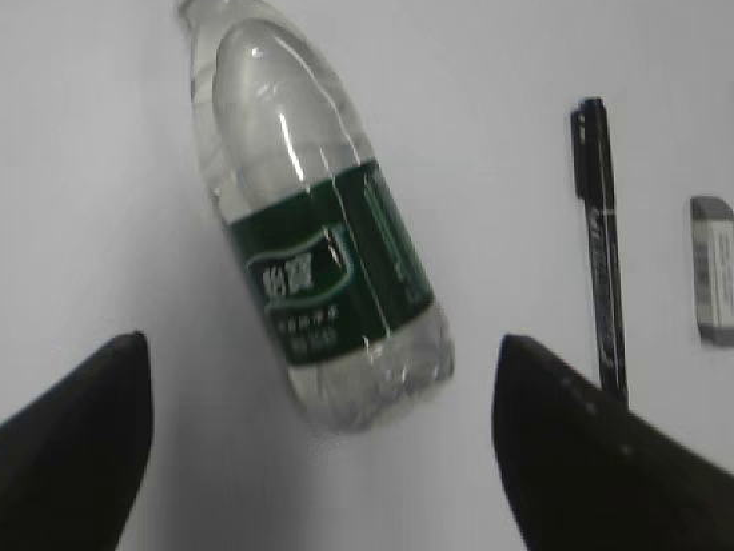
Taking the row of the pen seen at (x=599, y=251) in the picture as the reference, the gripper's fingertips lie below it.
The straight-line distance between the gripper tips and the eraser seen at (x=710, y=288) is 0.24 m.
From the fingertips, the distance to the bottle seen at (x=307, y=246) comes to 0.10 m.
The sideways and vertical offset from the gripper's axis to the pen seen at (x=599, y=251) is 0.12 m right and 0.04 m down.
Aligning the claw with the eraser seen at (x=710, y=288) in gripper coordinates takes 0.17 m right and 0.06 m down.
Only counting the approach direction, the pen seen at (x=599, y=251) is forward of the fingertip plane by 0.16 m.
